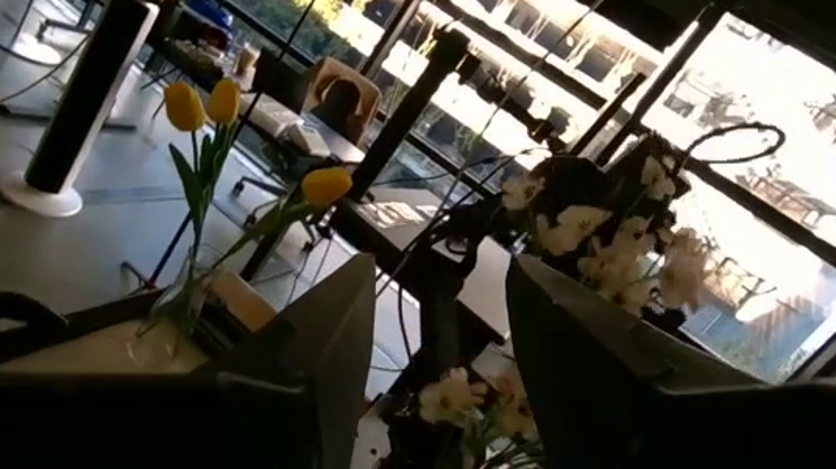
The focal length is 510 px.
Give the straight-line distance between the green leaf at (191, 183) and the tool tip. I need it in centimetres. Roughly 44.0 cm
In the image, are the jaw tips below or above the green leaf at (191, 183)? Below
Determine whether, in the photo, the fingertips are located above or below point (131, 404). Above
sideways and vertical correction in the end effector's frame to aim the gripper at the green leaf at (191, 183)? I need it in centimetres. 21.2 cm left, then 10.4 cm down
